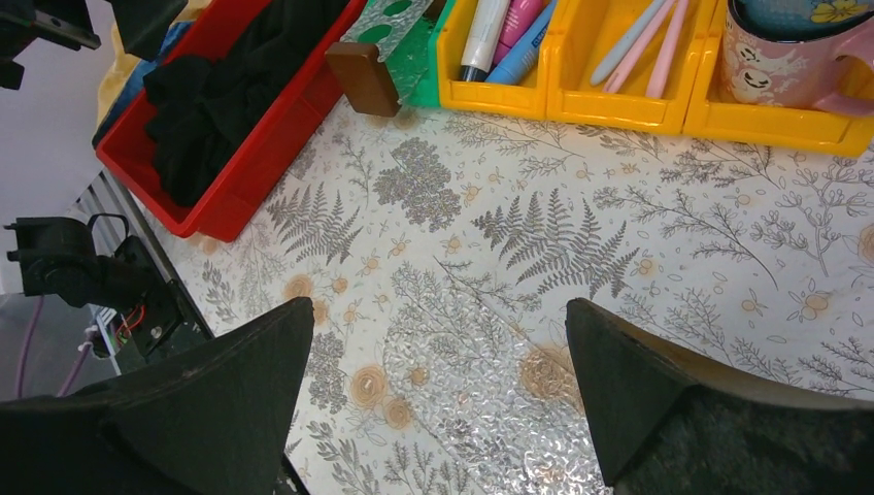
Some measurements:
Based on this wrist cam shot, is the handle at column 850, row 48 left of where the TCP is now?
No.

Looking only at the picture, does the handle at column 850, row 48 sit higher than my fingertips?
Yes.

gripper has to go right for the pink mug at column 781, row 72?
Yes.

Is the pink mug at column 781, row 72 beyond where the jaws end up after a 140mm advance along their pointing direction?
Yes.

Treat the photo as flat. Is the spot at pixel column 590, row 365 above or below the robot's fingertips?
Below.

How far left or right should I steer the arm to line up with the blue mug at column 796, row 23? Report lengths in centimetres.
Right by 21.7cm.

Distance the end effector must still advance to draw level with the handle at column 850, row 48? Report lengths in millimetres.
188mm.

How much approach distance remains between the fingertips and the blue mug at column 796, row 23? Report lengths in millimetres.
198mm.

